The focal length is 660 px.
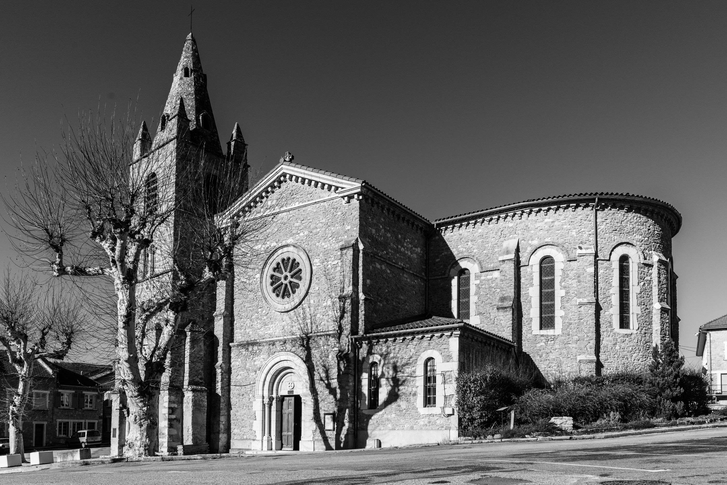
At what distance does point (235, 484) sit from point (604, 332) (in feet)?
69.4

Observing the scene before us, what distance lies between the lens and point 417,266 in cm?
3016

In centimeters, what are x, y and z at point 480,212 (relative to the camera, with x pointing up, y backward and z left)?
(133, -2975, -524)

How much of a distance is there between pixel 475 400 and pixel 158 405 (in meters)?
14.8

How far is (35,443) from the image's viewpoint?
159 feet

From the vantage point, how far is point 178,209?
92.4 ft

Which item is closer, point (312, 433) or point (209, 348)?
point (312, 433)

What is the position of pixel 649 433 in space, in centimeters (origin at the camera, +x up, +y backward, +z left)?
(-584, -2033, -874)

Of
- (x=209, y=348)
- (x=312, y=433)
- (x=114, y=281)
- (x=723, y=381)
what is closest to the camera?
(x=114, y=281)

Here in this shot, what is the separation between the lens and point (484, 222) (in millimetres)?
29953

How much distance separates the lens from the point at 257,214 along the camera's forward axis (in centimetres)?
3003

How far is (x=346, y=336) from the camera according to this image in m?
25.7

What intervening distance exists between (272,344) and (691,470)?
20.7 metres

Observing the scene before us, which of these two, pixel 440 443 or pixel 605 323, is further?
pixel 605 323

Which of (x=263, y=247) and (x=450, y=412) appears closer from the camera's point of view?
(x=450, y=412)

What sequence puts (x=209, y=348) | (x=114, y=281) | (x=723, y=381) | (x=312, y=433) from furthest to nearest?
(x=723, y=381) → (x=209, y=348) → (x=312, y=433) → (x=114, y=281)

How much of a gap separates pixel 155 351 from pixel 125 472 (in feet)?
28.1

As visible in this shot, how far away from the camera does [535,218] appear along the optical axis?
94.8 feet

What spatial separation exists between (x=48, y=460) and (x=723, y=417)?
2405 cm

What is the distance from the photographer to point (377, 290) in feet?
88.4

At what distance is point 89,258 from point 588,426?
1740 centimetres

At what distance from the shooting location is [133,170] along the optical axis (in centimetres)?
2123

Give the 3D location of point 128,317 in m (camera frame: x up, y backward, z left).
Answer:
(-2.20, -19.42, 6.88)
